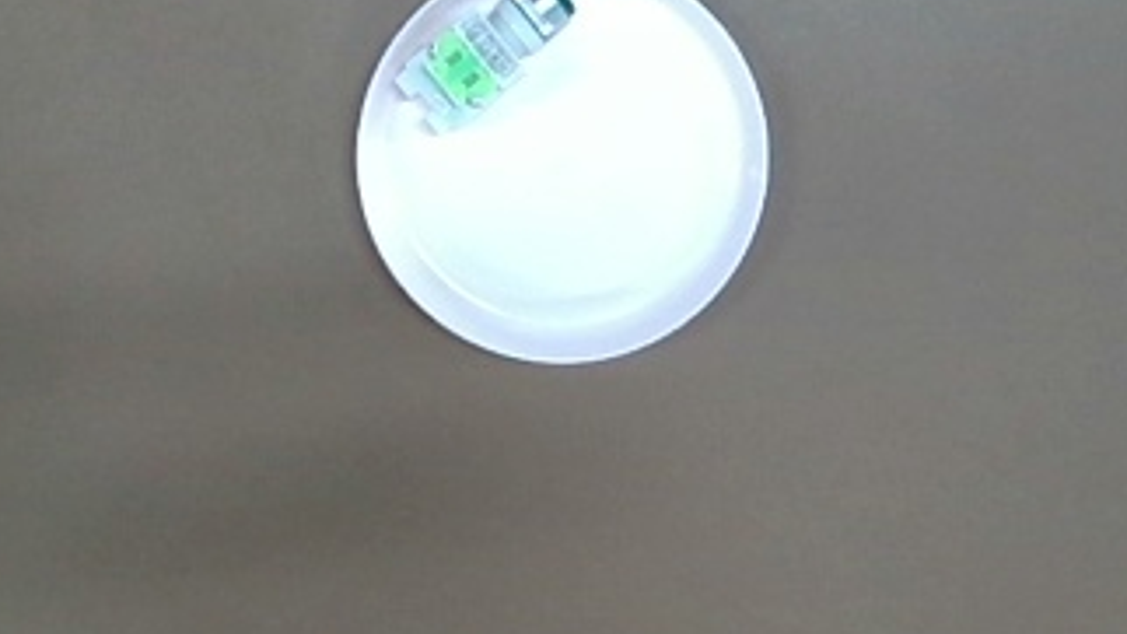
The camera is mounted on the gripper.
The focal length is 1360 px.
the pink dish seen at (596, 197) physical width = 18.7 centimetres.
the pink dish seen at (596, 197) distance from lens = 62.6 centimetres.
